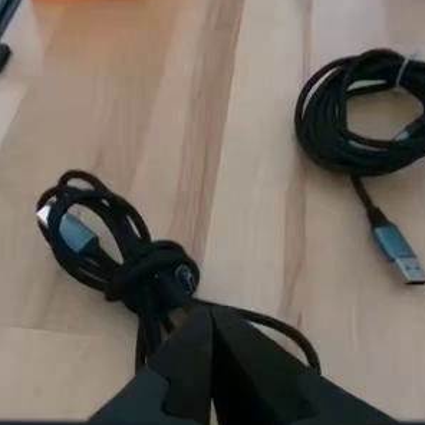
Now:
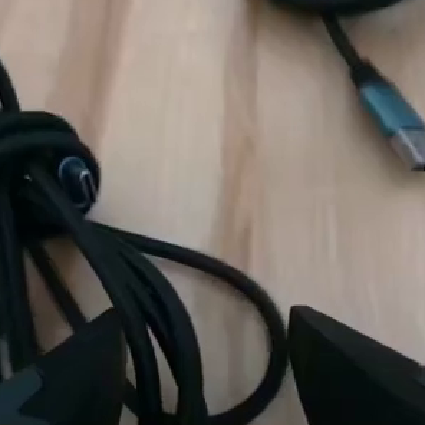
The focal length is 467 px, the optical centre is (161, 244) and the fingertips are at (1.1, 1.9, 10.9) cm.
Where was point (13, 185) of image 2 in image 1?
[151, 283]
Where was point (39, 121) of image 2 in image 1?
[164, 246]
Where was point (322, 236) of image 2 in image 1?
[347, 322]
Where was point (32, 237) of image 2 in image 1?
[162, 311]
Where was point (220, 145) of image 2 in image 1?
[282, 257]
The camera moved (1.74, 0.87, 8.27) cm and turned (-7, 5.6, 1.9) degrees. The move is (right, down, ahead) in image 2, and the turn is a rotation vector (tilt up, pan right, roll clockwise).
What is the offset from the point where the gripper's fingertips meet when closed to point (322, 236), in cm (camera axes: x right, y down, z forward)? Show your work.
In image 1: (347, 322)
Lens distortion: small, but the shift is too small to rely on once the turn is undone
Depth by eye ≈ 12.3 cm
Right of the camera = (x − centre x) × depth ÷ focal length = (322 − 161) × 12.3 ÷ 467 = 4.2 cm
Down from the camera = (y − centre y) × depth ÷ focal length = (236 − 244) × 12.3 ÷ 467 = -0.2 cm
Offset = (right, down, depth) − fingertips = (4.2, -0.2, 12.3) − (1.1, 1.9, 10.9) = (3.1, -2.1, 1.4) cm
Between the fingers? no
